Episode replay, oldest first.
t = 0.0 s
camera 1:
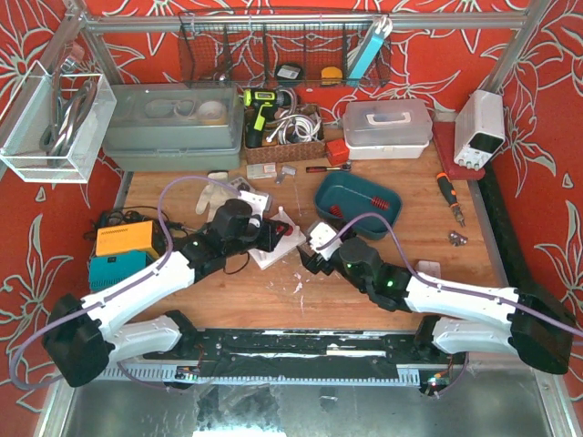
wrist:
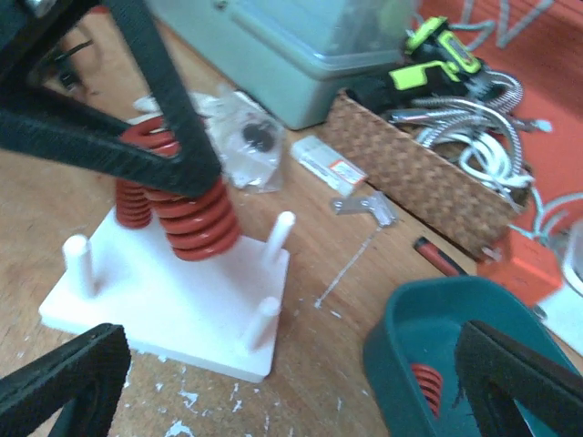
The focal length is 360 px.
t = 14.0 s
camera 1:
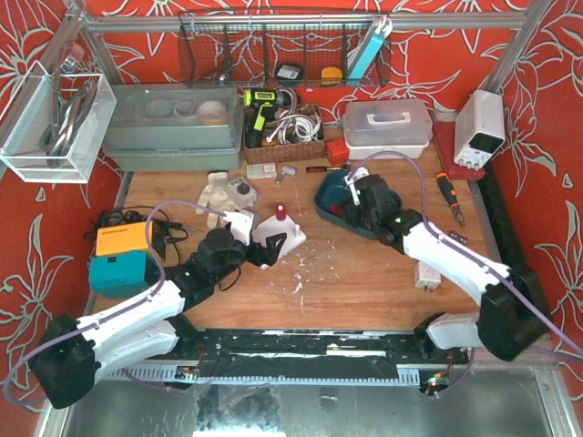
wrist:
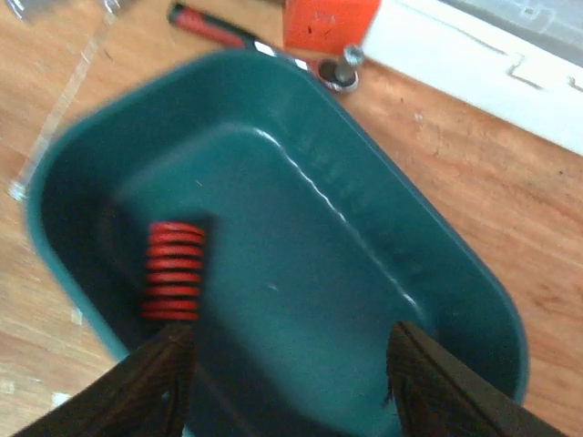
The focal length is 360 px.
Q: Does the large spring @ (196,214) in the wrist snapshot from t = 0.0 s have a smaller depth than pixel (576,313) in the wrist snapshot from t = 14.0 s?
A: Yes.
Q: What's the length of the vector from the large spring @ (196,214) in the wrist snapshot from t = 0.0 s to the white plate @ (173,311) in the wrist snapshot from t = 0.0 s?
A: 157 mm.
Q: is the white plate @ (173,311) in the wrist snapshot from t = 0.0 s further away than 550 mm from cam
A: No.
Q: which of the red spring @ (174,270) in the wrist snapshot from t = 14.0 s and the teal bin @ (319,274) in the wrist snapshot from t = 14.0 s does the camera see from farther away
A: The teal bin.
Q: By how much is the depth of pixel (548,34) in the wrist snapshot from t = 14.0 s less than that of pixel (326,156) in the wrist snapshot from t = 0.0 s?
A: 228 mm.
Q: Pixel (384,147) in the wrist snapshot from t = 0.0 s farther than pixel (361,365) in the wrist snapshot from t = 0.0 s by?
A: 142 mm.
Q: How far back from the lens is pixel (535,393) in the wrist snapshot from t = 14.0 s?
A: 244 mm.
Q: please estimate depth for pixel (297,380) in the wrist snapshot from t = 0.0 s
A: 268 mm.
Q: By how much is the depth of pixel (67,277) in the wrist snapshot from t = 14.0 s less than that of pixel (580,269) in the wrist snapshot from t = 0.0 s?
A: 223 mm.
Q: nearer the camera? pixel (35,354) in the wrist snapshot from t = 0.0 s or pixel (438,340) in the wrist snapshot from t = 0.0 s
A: Pixel (35,354) in the wrist snapshot from t = 0.0 s.
